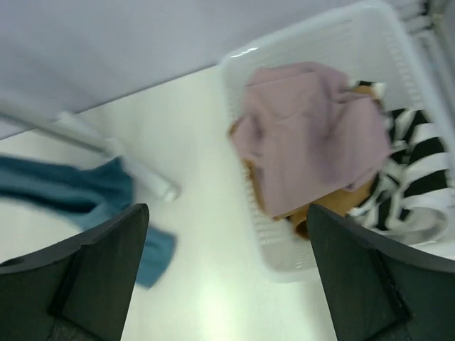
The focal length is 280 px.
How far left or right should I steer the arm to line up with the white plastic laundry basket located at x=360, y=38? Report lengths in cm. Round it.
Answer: Best guess: 21 cm right.
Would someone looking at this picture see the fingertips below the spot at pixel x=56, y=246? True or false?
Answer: False.
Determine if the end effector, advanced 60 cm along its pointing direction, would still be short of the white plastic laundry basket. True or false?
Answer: false
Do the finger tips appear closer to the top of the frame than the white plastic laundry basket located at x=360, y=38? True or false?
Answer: False.
